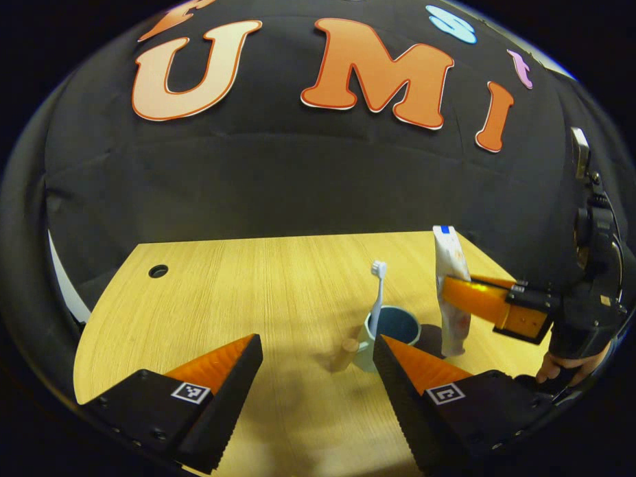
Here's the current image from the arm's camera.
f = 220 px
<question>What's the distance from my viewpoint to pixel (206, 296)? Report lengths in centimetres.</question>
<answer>39.3 cm</answer>
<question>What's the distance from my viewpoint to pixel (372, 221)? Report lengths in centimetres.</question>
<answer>62.3 cm</answer>
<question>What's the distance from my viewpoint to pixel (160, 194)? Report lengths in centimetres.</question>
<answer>43.7 cm</answer>
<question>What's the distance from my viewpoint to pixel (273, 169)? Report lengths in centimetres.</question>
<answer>47.2 cm</answer>
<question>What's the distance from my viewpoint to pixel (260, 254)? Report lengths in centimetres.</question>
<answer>53.2 cm</answer>
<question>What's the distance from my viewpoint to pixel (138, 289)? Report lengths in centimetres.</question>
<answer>36.8 cm</answer>
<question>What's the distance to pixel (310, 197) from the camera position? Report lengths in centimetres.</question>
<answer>53.6 cm</answer>
